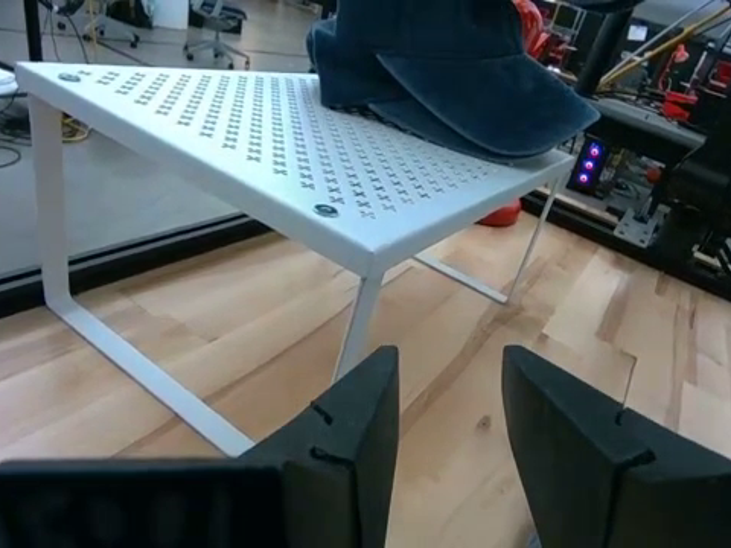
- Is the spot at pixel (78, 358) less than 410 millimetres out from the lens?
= Yep.
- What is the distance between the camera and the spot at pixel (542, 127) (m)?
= 0.325
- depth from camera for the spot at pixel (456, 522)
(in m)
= 0.254
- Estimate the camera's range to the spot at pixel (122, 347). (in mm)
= 319
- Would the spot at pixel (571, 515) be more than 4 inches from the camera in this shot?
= Nope.
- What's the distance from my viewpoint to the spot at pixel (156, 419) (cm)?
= 28.0
